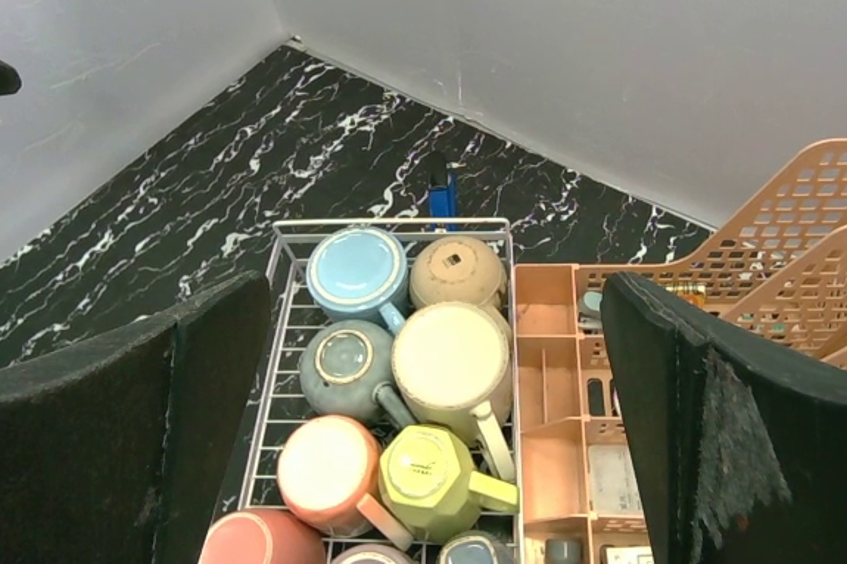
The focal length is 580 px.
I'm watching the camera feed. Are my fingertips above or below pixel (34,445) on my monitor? Above
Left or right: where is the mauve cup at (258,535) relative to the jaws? Left
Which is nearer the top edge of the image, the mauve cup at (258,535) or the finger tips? The finger tips
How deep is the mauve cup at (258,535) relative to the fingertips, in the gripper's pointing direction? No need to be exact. About 9 mm
